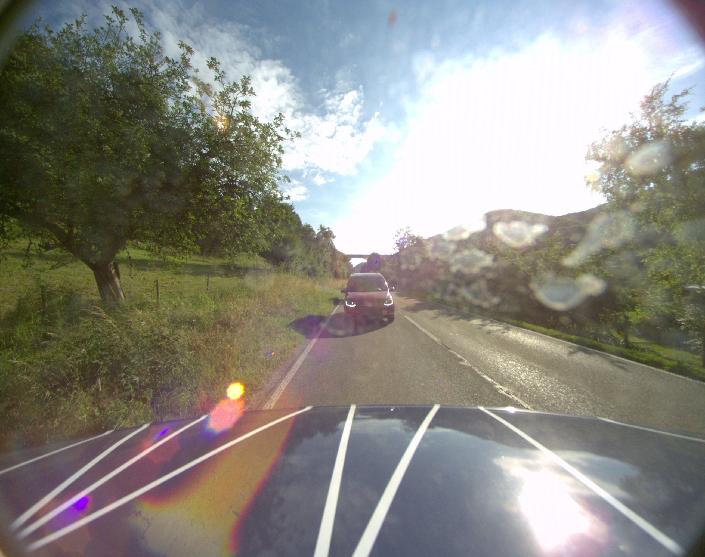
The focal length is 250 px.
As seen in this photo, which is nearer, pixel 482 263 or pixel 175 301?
pixel 175 301

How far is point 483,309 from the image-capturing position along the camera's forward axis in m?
17.5

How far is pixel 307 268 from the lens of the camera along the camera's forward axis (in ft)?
94.6

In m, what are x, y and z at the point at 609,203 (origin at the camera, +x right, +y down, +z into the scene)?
(11.63, -3.55, 11.29)

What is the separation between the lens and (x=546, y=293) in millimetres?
10765

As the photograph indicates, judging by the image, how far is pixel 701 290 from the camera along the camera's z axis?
6866 mm

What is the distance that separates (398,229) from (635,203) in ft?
147

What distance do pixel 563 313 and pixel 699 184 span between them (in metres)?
6.30

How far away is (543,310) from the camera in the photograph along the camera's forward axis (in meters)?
12.8

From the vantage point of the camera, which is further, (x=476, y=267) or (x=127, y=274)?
(x=476, y=267)

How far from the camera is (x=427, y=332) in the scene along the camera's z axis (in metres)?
7.37

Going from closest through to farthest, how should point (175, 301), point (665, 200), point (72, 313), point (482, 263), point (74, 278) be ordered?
point (72, 313), point (175, 301), point (665, 200), point (74, 278), point (482, 263)

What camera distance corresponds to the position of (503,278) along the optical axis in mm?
13670

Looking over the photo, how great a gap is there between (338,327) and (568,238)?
10.3m

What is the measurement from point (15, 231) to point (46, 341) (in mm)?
4091

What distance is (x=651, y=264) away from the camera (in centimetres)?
917

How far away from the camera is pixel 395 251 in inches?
2057

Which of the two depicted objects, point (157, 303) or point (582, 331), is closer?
point (157, 303)

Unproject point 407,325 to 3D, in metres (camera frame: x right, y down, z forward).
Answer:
(1.83, 1.51, 8.50)

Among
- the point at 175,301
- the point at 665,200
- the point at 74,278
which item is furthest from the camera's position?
the point at 74,278

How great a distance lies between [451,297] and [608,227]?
1372cm

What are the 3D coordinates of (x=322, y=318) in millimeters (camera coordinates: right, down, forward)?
(-1315, 1587, 10437)

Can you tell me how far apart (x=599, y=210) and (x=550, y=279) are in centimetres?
352
